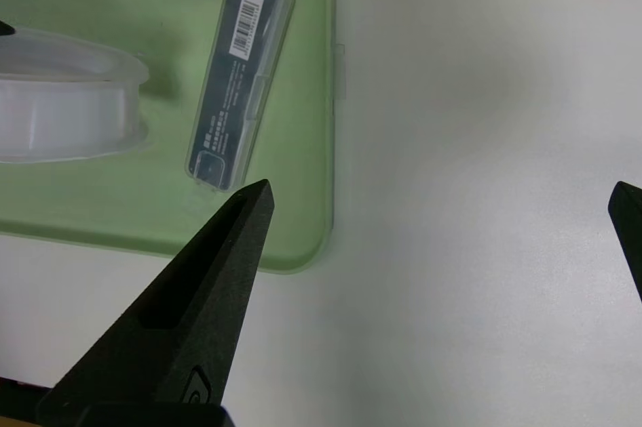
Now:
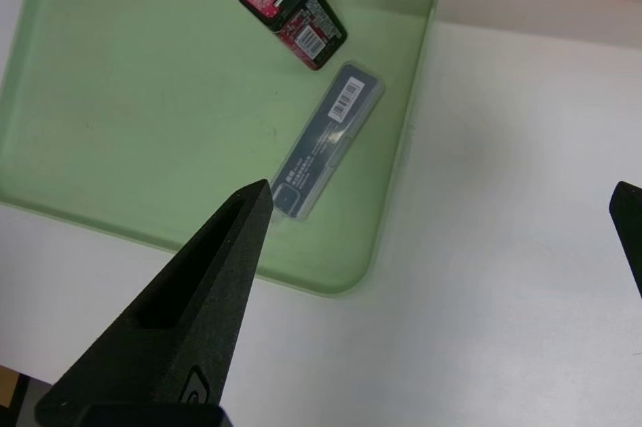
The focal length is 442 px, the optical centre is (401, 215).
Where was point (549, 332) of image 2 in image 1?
[548, 276]
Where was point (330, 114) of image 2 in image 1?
[232, 50]
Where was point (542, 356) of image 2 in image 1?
[543, 304]
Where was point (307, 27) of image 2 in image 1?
out of view
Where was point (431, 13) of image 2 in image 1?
out of view
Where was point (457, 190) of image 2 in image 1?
[413, 121]
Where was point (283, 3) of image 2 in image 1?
out of view
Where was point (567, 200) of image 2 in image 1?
[555, 112]
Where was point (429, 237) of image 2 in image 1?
[389, 186]
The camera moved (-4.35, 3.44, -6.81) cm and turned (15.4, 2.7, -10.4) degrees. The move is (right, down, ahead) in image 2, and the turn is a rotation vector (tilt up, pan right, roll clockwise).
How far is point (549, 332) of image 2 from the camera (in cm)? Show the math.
Same point in image 1: (548, 276)
Lens distortion: small
With the camera's turn undone = (548, 276) rotated by (-15.4, -2.7, 10.4) degrees = (511, 429)
Disparity in y = 429 - 332 = 97 px
Pixels from centre = 429 - 215 = 214 px
Depth = (focal length * move down - pixels from centre * move ahead) / disparity = (442 * 3.44 - 214 * (-6.81)) / 97 = (1520.48 - (-1457.34)) / 97 = 2977.82 / 97 = 30.7 cm
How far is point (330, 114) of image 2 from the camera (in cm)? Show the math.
Same point in image 1: (232, 50)
Lens distortion: small
With the camera's turn undone = (232, 50) rotated by (-15.4, -2.7, 10.4) degrees = (241, 146)
Disparity in x = 241 - 330 = -89 px
Pixels from centre = 241 - 401 = -160 px
Depth = (focal length * move right - pixels from centre * move ahead) / disparity = (442 * (-4.35) - (-160) * (-6.81)) / (-89) = (-1922.7 - 1089.6) / (-89) = -3012.3 / (-89) = 33.8 cm
